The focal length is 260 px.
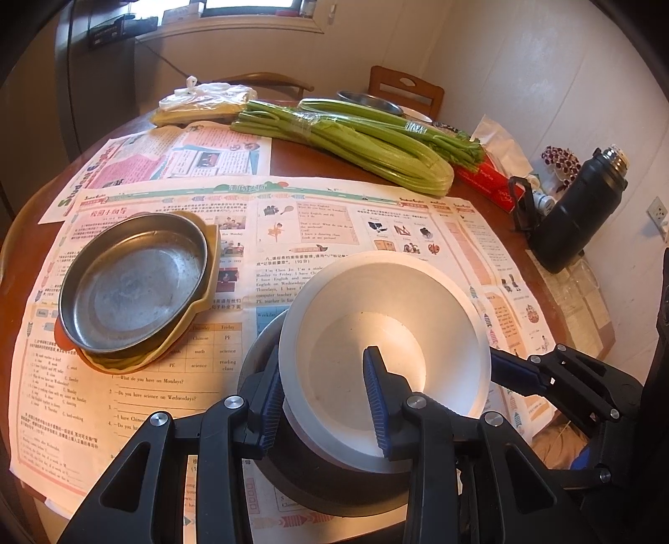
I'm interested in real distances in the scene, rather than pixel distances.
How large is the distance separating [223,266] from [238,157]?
0.691 feet

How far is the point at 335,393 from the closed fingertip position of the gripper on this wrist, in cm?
2.7

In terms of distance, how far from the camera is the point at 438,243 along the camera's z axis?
30.9cm

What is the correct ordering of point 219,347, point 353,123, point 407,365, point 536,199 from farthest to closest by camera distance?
point 536,199 → point 353,123 → point 219,347 → point 407,365

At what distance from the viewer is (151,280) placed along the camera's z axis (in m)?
0.170

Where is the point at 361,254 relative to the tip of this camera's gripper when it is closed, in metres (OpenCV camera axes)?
(0.017, -0.052, 0.004)

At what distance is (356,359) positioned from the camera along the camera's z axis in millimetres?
153

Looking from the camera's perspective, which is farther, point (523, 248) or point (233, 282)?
point (523, 248)

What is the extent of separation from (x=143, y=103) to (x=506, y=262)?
1557 mm

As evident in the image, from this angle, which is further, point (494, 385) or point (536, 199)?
point (536, 199)

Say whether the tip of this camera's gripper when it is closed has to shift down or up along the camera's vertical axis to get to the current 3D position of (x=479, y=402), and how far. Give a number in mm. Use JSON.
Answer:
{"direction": "down", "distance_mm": 25}

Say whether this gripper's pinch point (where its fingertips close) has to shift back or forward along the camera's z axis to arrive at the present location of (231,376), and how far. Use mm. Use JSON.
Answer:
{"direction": "forward", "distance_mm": 37}

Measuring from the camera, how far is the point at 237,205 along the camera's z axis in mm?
270

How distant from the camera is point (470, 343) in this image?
0.126 meters

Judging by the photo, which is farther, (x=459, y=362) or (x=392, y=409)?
(x=459, y=362)

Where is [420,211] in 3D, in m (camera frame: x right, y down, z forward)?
(0.129, -0.107, 0.345)

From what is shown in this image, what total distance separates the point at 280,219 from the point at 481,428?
25.6 cm

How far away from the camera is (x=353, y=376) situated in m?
0.147

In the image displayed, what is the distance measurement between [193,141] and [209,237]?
289 mm

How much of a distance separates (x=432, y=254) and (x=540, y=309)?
8.20 inches

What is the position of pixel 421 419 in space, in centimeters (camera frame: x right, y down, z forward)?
(2.9, 4.1, 7.0)

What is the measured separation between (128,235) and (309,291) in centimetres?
19.4

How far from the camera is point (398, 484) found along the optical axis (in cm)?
11.4

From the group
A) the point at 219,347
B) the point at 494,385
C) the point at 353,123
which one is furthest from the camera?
the point at 353,123

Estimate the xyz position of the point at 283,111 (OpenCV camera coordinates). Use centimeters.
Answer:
(-7.9, -29.7, 36.1)

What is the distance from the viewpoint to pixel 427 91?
95.2 centimetres

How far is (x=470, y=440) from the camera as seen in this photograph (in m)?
0.062
